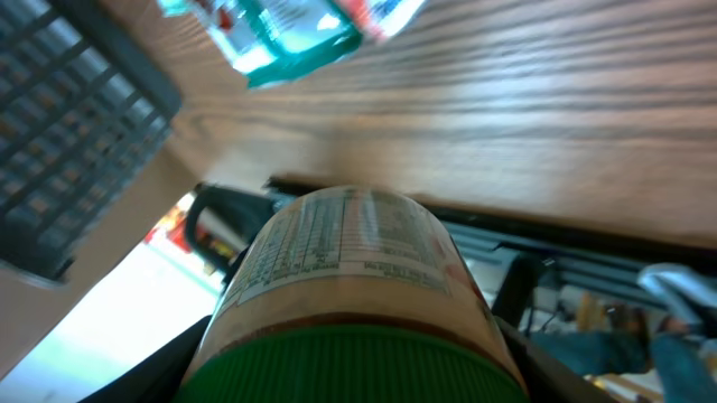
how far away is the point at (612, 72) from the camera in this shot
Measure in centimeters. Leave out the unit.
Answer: 16.5
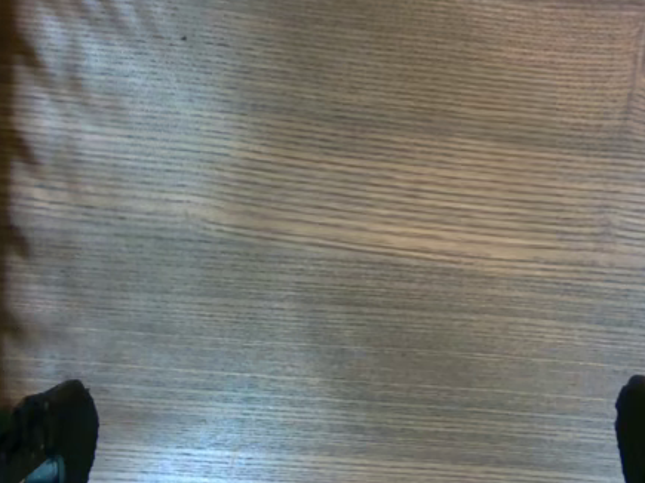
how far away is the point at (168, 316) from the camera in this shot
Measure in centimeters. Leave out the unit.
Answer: 20.3
